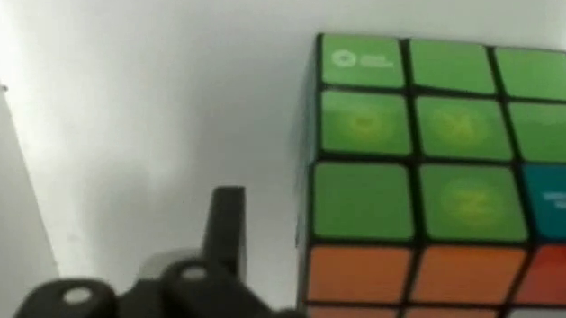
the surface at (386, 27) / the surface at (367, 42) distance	0.6 centimeters
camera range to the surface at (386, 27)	16.0 centimeters
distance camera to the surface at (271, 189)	19.7 centimeters
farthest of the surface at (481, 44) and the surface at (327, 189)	The surface at (481, 44)
